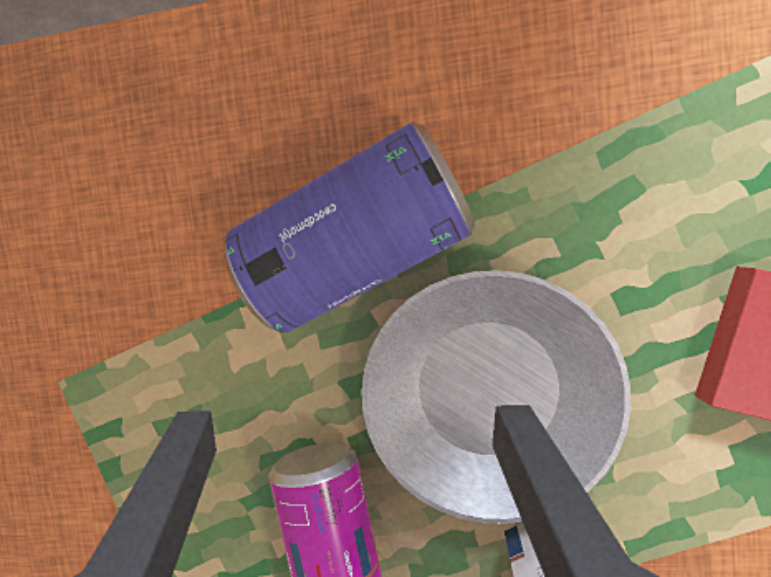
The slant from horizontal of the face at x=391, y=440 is 40 degrees.
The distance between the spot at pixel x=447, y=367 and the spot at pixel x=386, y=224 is 10.9 cm.
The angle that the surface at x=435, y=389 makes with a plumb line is 90 degrees.
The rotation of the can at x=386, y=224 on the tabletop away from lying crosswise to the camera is 28 degrees.
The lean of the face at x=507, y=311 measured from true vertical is 58 degrees.
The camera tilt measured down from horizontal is 82 degrees.
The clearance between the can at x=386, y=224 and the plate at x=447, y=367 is 1.5 cm.
